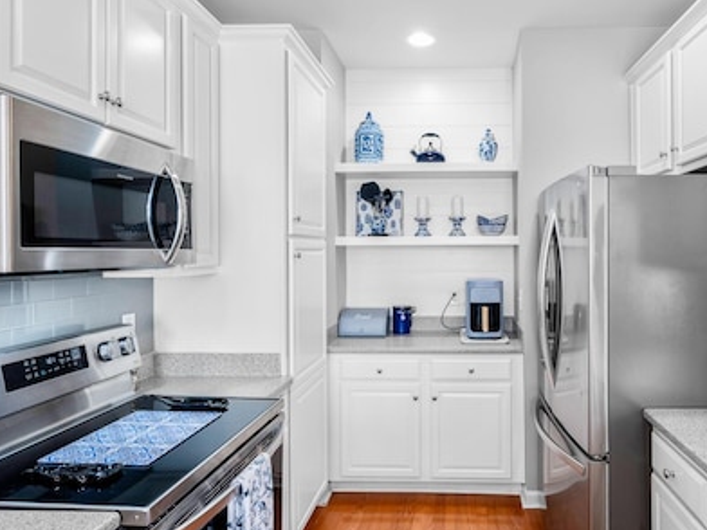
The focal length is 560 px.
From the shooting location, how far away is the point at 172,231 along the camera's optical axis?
1966 mm

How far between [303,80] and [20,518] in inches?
81.4

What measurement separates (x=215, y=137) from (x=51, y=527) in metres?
1.62

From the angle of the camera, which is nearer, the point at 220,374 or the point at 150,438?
the point at 150,438

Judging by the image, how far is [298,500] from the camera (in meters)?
2.60

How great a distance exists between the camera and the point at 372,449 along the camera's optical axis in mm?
3183

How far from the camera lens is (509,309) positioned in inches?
140

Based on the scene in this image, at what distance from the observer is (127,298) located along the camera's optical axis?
7.80ft

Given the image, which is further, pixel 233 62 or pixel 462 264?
pixel 462 264

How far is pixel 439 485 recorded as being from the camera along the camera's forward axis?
3197 millimetres

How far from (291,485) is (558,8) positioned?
8.75 ft

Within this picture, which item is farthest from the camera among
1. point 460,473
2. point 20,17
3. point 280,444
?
point 460,473

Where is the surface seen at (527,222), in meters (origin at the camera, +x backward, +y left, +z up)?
(-3.06, -1.00, 0.24)

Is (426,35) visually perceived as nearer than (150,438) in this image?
No

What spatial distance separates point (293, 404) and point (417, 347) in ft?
3.01

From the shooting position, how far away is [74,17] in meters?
1.60

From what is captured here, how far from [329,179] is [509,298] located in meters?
1.39

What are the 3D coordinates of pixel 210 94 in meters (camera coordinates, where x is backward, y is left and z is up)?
(-2.39, 0.57, 0.70)

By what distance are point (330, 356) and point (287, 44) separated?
1642 mm

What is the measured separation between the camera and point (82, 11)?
5.36ft

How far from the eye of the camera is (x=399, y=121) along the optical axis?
12.4 feet

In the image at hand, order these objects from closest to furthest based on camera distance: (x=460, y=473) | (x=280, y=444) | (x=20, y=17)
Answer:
1. (x=20, y=17)
2. (x=280, y=444)
3. (x=460, y=473)

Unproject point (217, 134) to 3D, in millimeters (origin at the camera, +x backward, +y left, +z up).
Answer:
(-2452, 556, 552)
